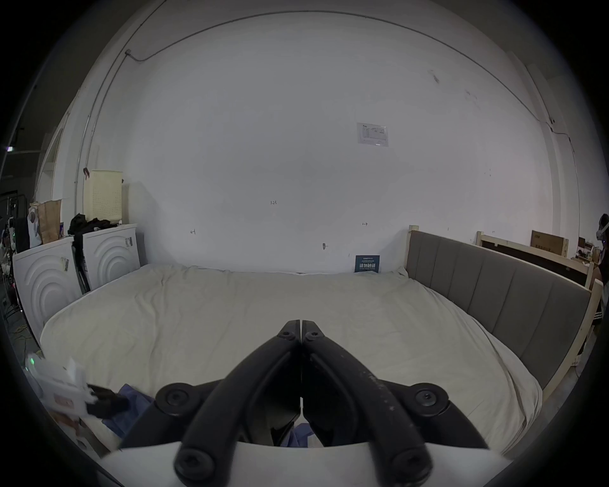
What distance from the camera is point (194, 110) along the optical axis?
1.005m

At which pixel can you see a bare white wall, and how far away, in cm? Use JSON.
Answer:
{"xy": [296, 149], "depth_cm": 107.1}

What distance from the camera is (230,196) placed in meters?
1.136

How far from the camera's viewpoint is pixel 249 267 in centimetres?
121.5

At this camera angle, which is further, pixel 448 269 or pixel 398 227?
pixel 398 227

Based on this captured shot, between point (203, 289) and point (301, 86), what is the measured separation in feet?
4.804

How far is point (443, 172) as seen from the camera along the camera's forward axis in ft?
3.463

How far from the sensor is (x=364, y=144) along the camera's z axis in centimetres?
105.2

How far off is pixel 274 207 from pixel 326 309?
28.77 inches

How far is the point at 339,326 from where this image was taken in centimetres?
58.4

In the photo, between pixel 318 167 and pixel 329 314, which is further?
pixel 318 167

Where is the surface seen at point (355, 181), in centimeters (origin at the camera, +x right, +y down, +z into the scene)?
(33.0, -41.0, 110.1)

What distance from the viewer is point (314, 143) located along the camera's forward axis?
1061mm

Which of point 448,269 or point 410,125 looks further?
point 410,125

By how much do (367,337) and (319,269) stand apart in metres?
0.710

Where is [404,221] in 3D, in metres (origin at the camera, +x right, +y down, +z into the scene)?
(0.699, -0.158, 1.138)

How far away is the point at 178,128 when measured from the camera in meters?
1.035

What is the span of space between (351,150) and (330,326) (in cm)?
104.5
